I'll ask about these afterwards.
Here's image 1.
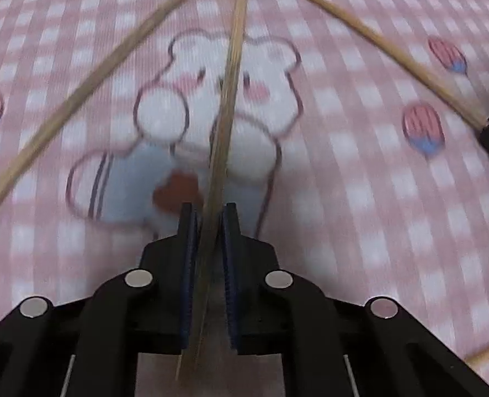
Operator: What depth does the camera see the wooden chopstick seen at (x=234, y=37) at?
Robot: The wooden chopstick seen at (x=234, y=37) sits 16.5 centimeters from the camera.
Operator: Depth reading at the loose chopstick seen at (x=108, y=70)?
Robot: The image puts the loose chopstick seen at (x=108, y=70) at a depth of 15.3 centimeters.
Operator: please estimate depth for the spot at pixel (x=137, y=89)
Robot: The z-distance from the camera to the spot at pixel (x=137, y=89) is 15.0 centimeters.
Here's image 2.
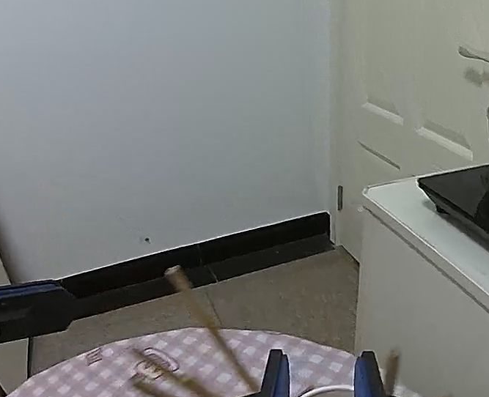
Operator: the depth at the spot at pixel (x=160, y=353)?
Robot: The distance from the camera to the spot at pixel (x=160, y=353) is 50.1 centimeters.
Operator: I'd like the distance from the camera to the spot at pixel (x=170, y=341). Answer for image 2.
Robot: The distance from the camera to the spot at pixel (x=170, y=341) is 51.8 centimeters.
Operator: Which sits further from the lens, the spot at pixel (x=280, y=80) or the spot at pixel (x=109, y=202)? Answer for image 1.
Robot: Out of the spot at pixel (x=109, y=202) and the spot at pixel (x=280, y=80), the one further from the camera is the spot at pixel (x=280, y=80).
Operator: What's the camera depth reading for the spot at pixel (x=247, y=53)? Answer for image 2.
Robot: The camera sees the spot at pixel (x=247, y=53) at a depth of 160.6 centimeters.
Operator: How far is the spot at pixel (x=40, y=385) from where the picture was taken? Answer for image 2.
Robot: The distance from the camera to the spot at pixel (x=40, y=385) is 46.4 centimeters.
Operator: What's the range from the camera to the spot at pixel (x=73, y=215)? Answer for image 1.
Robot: In camera coordinates, the spot at pixel (x=73, y=215) has a depth of 12.9 centimeters.
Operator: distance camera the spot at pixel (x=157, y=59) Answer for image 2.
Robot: The camera depth at the spot at pixel (x=157, y=59) is 152.5 centimeters.
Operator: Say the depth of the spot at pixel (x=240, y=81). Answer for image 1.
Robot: In camera coordinates, the spot at pixel (x=240, y=81) has a depth of 15.6 centimeters.
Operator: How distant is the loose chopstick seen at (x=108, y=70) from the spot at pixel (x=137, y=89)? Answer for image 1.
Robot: The distance of the spot at pixel (x=137, y=89) from the loose chopstick seen at (x=108, y=70) is about 2.1 centimeters.
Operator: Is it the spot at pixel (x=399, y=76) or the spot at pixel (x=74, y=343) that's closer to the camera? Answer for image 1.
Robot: The nearer to the camera, of the spot at pixel (x=399, y=76) and the spot at pixel (x=74, y=343), is the spot at pixel (x=74, y=343).
